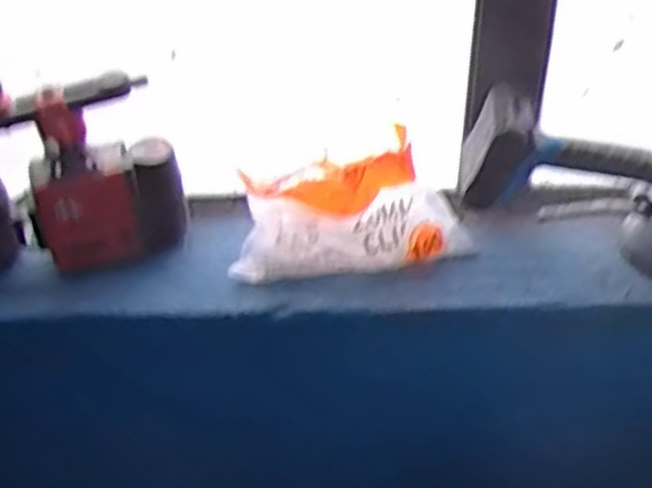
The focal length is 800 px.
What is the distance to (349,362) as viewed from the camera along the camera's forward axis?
2.597 feet

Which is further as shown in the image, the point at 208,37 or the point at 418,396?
the point at 418,396

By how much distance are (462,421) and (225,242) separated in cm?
30.4

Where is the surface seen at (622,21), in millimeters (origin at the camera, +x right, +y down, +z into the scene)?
(271, -204, 718)

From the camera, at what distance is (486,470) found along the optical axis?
32.74 inches

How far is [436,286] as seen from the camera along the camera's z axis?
2.443ft

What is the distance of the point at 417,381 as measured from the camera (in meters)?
0.800

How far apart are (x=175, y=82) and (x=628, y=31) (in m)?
0.419

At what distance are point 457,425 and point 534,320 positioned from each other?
154 mm

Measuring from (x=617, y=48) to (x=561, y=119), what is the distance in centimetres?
8.3

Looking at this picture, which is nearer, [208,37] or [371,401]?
[208,37]

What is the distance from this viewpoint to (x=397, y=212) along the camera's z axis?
725 millimetres

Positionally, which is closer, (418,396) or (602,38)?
(602,38)

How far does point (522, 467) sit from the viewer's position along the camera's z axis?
0.816 meters

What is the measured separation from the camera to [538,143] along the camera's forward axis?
700 millimetres

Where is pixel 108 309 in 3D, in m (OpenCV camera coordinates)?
(-0.199, 0.060, 0.736)

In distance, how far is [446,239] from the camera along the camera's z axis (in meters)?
0.770

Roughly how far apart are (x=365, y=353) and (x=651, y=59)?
1.274ft

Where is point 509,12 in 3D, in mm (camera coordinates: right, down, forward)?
(162, -205, 699)

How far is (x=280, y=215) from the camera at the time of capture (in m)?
0.741

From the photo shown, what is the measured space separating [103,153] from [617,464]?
585 mm
